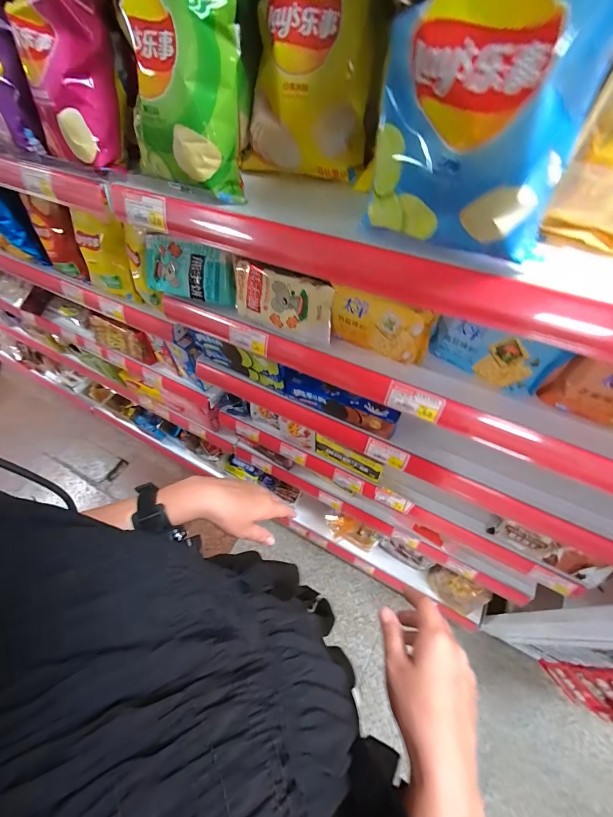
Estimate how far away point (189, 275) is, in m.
0.52
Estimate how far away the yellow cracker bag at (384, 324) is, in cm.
43.8
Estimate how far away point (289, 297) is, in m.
0.46
